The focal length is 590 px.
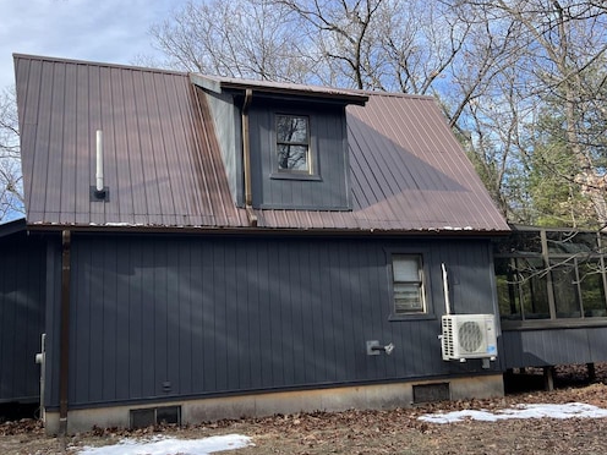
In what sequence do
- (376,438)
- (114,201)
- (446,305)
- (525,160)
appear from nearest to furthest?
(376,438)
(114,201)
(446,305)
(525,160)

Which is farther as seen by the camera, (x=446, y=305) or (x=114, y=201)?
(x=446, y=305)

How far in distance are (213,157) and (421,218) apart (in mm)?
3658

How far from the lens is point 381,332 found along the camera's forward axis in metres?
9.46

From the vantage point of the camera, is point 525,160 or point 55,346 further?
point 525,160

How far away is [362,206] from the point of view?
989 centimetres

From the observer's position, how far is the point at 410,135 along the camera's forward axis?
469 inches

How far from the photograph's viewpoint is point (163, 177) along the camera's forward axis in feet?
29.6

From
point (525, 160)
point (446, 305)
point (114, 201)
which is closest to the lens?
point (114, 201)

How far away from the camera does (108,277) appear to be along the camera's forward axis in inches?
318

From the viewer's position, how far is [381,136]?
11.6 meters

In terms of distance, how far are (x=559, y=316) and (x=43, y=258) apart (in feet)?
30.2

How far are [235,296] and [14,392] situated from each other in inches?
150

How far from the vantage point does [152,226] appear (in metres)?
8.11

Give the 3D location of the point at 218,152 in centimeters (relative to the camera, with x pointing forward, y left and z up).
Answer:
(992, 145, 128)

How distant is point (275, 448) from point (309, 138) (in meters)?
5.07

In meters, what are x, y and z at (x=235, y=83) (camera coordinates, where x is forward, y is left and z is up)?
(9.04, 1.05, 2.22)

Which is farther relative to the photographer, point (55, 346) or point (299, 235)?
point (299, 235)

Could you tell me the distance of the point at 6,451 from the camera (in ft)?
22.1

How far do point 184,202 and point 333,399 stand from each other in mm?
3802

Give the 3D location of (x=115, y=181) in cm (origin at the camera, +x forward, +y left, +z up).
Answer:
(865, 280, 68)

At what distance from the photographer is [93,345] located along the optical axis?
25.8 ft

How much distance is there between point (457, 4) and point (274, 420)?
6715mm
